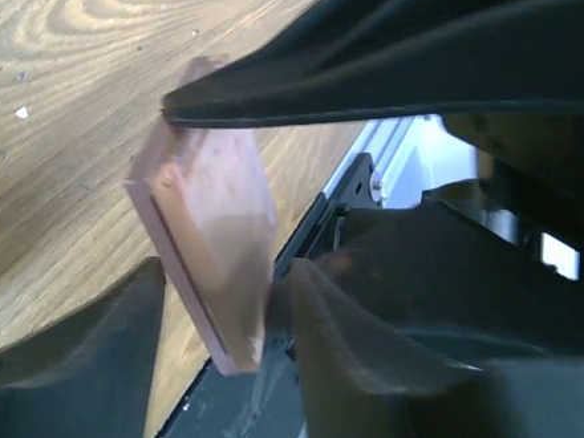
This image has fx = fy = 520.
What's the z-distance of the point at (426, 45) from the camera?
1: 1.9 centimeters 2: 5.5 centimeters 3: 9.4 centimeters 4: 3.3 centimeters
-> 3: 9.4 centimeters
What's the z-distance of the point at (490, 125) from the camera?
1: 14.4 centimeters 2: 10.3 centimeters
-> 1: 14.4 centimeters
What's the z-distance of the point at (572, 15) from the camera?
1: 2.3 centimeters 2: 4.3 centimeters 3: 8.0 centimeters 4: 14.9 centimeters
-> 3: 8.0 centimeters
What's the z-distance of the point at (323, 292) from the camera?
1: 11.6 centimeters 2: 7.6 centimeters
-> 1: 11.6 centimeters
What's the z-distance of the point at (178, 266) from the camera?
1: 6.0 centimeters 2: 1.5 centimeters 3: 3.0 centimeters 4: 12.0 centimeters
-> 4: 12.0 centimeters
What's the z-distance of the point at (519, 262) from the camera?
1: 14.9 centimeters 2: 26.1 centimeters 3: 8.5 centimeters 4: 45.7 centimeters
-> 1: 14.9 centimeters
Judge whether the point at (410, 157) lies more than 100 centimeters away from the camera.
1: No 2: Yes
-> 1: No
